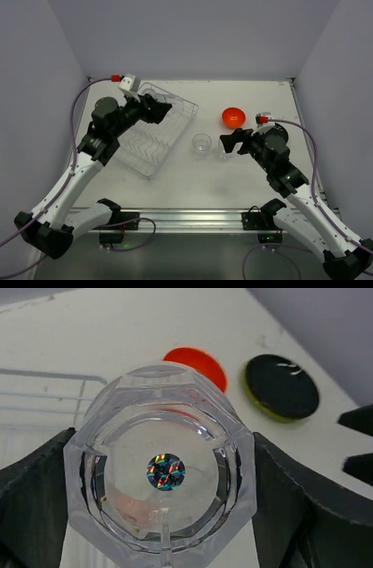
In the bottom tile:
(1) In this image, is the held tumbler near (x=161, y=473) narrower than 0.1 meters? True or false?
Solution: True.
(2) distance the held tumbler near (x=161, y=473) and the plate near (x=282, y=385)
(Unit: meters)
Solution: Approx. 0.607 meters.
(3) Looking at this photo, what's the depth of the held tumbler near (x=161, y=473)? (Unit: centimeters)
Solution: Approx. 11.9 centimeters.
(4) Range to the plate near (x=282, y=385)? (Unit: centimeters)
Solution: Approx. 69.1 centimeters.
